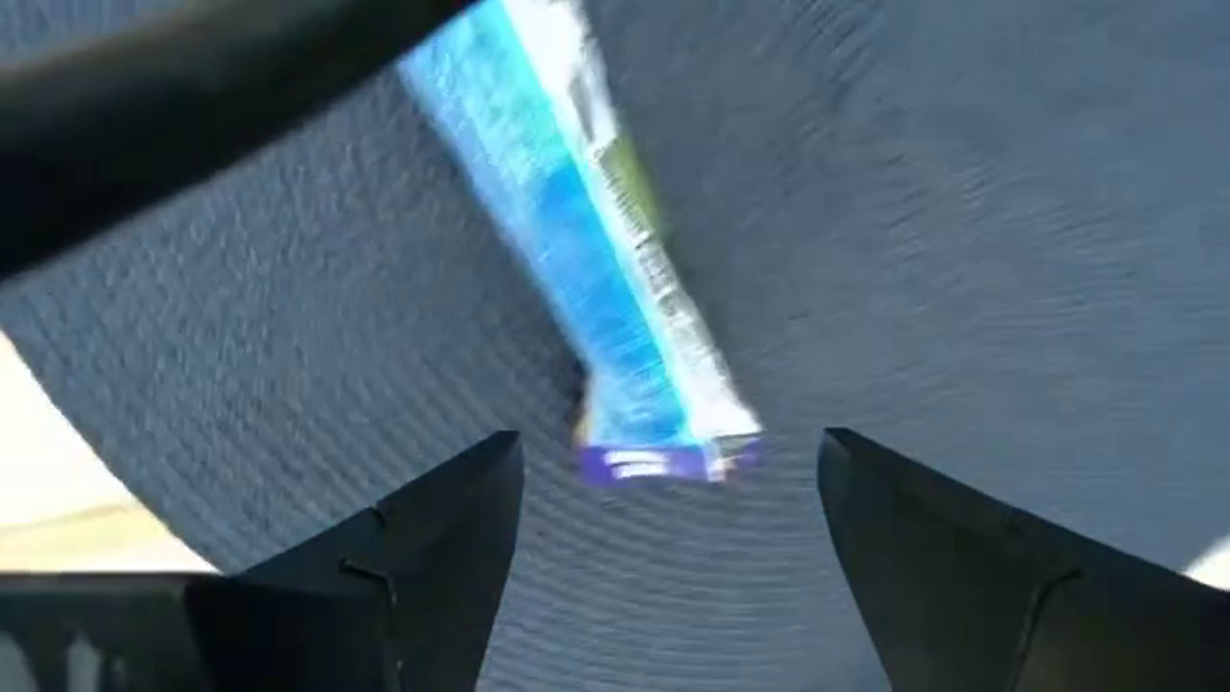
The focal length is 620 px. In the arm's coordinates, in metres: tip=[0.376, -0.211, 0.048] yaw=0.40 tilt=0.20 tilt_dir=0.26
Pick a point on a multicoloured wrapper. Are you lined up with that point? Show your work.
Multicoloured wrapper: pixel (506, 79)
Spot straight below the gripper: (632, 377)
Gap right in the image: about -0.024 m
Gap up in the image: about 0.063 m
Image right, in the arm's axes = (cos(yaw), sin(yaw)) = (cos(0.40), sin(0.40)) = (0.921, 0.389)
Image up, in the arm's axes = (-sin(yaw), cos(yaw)) = (-0.389, 0.921)
Move = gap right * image right + gap up * image up = -0.024 * (0.921, 0.389) + 0.063 * (-0.389, 0.921) = (-0.047, 0.049) m
New position = tip + move = (0.376, -0.211) + (-0.047, 0.049) = (0.329, -0.162) m
Distance to move = sqrt((-0.047)^2 + 0.049^2) = 0.068 m
Lined up (within 0.02 m)? 0.068 >= 0.02, so no
